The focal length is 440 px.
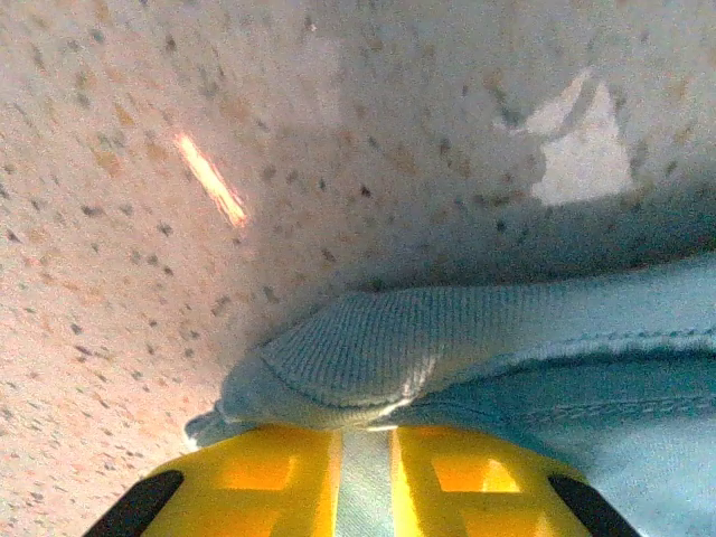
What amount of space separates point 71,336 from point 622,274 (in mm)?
107

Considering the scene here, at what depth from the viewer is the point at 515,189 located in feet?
0.217

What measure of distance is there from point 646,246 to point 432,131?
3.9cm

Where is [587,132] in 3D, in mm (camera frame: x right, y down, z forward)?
(33, -19, 61)

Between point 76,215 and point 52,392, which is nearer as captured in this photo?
point 76,215

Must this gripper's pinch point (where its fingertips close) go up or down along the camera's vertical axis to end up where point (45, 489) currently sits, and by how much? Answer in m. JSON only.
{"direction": "down", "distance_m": 0.029}

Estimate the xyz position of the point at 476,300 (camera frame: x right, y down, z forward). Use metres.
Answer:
(0.020, 0.005, 0.073)

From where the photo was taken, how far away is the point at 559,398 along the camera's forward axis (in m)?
0.074

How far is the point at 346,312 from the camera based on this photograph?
76 mm

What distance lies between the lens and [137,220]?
0.076 metres

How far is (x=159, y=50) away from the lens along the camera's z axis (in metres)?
0.062

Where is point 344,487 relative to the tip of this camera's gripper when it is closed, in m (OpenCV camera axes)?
(-0.005, 0.019, 0.011)

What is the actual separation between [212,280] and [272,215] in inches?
0.73

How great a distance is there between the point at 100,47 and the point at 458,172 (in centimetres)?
5.5

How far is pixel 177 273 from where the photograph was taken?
0.080 metres

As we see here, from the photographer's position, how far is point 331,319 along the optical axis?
77 mm

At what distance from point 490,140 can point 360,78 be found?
0.021 meters

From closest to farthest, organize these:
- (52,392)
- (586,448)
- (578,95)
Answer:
(578,95)
(586,448)
(52,392)

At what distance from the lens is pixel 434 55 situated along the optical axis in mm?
58

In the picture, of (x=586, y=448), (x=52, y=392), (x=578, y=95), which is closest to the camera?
(x=578, y=95)

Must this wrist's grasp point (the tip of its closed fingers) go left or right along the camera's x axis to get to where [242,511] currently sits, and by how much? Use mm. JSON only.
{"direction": "left", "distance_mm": 17}

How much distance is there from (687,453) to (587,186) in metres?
0.059

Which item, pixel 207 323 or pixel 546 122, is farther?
pixel 207 323

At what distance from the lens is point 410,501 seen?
0.064m

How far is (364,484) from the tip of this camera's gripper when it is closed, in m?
0.021

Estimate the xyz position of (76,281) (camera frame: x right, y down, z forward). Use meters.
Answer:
(-0.055, 0.003, 0.084)
